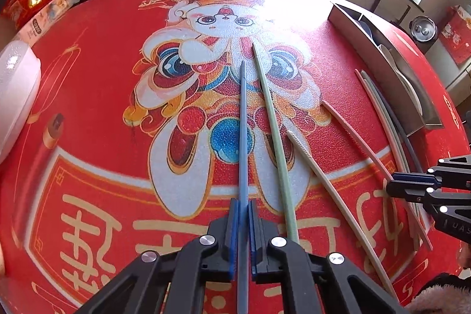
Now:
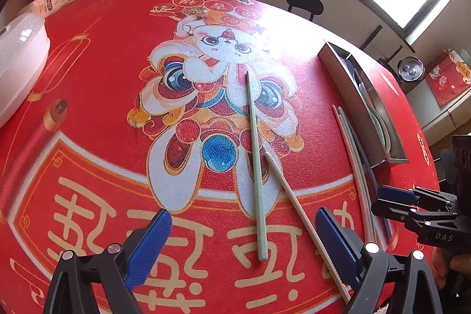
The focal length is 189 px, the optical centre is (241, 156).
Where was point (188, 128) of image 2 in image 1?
[191, 116]
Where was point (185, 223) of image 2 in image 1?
[199, 229]
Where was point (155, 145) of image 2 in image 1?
[155, 142]
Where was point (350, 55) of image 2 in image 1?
[362, 16]
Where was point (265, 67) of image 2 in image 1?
[272, 36]
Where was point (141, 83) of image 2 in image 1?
[135, 78]
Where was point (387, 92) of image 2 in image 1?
[408, 54]
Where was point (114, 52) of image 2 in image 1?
[105, 54]
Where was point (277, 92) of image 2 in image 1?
[291, 61]
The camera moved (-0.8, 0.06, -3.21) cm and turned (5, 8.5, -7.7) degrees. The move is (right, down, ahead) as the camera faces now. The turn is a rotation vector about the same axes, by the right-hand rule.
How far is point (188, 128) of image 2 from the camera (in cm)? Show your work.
Same point in image 1: (191, 116)
Lens distortion: small
Corrected for the turn = (191, 116) rotated by (-5, -8.5, 7.7) degrees = (166, 123)
Disparity in x = 166 − 188 = -22 px
Pixels from centre = 166 − 241 = -75 px
Depth = (focal length × move right − pixels from centre × move ahead) / disparity = (189 × (-0.8) − (-75) × (-3.21)) / (-22) = (-151.2 − 240.75) / (-22) = -391.95 / (-22) = 17.8 cm
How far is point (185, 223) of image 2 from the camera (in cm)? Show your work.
Same point in image 1: (199, 229)
Lens distortion: too large to triangulate
Depth by eye ≈ 14.4 cm
